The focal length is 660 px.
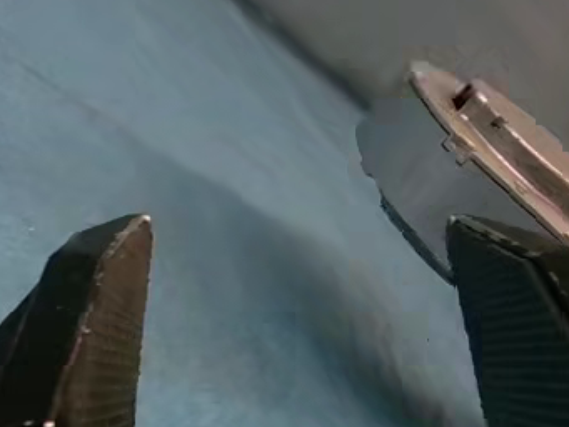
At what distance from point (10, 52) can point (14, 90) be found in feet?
0.066

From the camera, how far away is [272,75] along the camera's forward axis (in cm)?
45.7

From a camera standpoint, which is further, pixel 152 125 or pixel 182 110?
pixel 182 110

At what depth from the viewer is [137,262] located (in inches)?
4.16

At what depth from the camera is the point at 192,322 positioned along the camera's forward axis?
15.8 centimetres

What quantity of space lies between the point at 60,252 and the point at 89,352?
2.8 centimetres

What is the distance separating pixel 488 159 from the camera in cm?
17.6

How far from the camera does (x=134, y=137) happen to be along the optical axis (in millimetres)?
208

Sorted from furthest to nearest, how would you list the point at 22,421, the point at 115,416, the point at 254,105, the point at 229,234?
the point at 254,105
the point at 229,234
the point at 115,416
the point at 22,421

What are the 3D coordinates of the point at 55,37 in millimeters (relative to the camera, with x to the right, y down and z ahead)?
(-77, -59, 215)

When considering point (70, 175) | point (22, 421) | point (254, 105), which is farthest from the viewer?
point (254, 105)

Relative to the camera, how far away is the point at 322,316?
228 mm

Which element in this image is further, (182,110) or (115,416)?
(182,110)

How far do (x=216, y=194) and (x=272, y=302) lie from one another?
0.148 ft

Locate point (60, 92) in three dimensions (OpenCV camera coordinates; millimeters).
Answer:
(-66, -36, 189)

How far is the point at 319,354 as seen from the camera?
0.204 meters

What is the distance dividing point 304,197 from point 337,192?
56 mm

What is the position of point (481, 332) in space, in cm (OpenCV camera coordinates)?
(2.8, 1.7, 9.7)

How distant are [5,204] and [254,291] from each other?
85 millimetres

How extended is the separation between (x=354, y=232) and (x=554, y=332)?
262 mm

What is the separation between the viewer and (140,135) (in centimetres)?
21.3

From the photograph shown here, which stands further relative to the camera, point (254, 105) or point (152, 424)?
point (254, 105)

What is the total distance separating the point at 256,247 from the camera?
22.4cm
